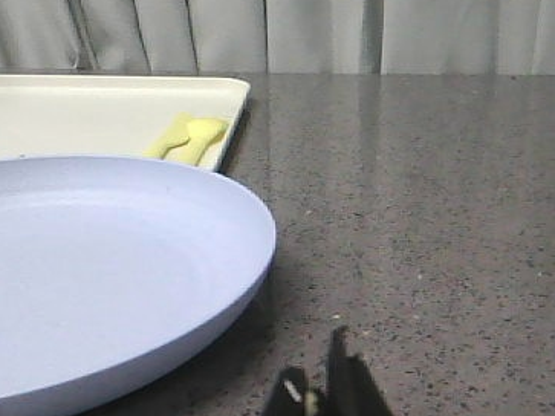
Seen from the camera, the plate at (9, 288) lies at a depth of 350 mm.
The camera depth at the surface at (275, 26) is 740 mm.
The distance between the camera and the surface at (366, 265) comes out to 361 mm.
Along the camera's viewing axis, the surface at (434, 409) is 259 mm out.
The 3D distance between the surface at (529, 285) and the plate at (9, 288) comes to 237 mm.
Along the camera's viewing axis, the surface at (464, 46) is 737 mm out.
The surface at (236, 103) is at a depth of 627 mm.
